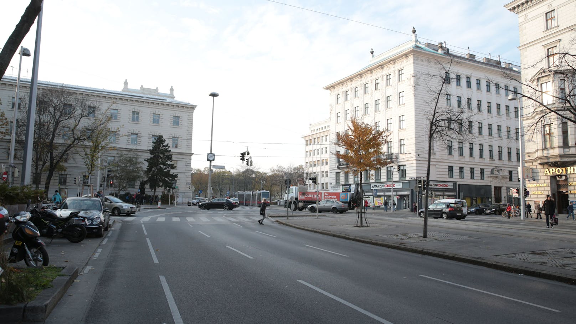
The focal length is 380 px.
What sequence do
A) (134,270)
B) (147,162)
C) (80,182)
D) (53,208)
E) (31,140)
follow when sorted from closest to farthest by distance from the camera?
(134,270)
(31,140)
(53,208)
(80,182)
(147,162)

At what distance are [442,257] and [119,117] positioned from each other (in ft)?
214

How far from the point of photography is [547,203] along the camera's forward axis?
22.9 metres

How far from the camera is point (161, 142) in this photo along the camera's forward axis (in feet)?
201

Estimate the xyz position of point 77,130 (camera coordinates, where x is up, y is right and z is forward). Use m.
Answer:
(4.17, -28.28, 50.66)

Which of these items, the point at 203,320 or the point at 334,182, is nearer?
the point at 203,320

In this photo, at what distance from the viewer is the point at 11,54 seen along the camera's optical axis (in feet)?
20.0

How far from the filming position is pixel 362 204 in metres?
25.6

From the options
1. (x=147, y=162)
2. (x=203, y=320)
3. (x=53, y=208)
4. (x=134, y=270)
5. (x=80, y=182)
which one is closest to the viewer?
(x=203, y=320)

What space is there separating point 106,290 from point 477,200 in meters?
59.5

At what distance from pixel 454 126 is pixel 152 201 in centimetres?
5306

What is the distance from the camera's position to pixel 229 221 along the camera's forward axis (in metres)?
24.9

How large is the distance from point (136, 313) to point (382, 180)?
55.2 metres

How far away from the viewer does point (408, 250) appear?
12.8 m

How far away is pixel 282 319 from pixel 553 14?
4230 cm

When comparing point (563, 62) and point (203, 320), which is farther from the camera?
point (563, 62)

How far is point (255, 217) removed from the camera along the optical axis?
29922mm

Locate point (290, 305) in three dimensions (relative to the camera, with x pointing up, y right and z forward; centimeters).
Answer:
(-220, 4, 575)

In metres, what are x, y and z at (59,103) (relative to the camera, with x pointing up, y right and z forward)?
(6.36, -25.04, 41.22)

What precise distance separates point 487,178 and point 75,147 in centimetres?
6232

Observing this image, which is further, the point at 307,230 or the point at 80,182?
the point at 80,182

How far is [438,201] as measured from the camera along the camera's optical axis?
35312 mm

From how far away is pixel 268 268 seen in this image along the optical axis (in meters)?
8.77
